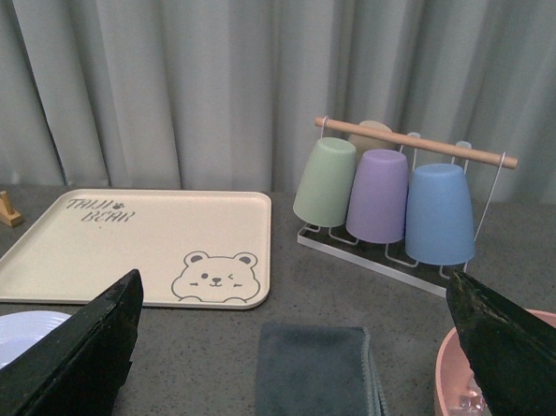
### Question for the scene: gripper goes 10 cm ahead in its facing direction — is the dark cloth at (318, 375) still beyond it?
yes

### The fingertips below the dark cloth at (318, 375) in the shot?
no

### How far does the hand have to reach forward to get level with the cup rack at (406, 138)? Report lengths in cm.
approx. 38.3 cm

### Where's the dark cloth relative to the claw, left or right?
right

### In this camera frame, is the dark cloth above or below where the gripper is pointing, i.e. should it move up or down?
down

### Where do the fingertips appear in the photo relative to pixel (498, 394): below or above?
above

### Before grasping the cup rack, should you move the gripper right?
yes

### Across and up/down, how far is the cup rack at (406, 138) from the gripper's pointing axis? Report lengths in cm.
18.6 cm to the right; 10.8 cm down

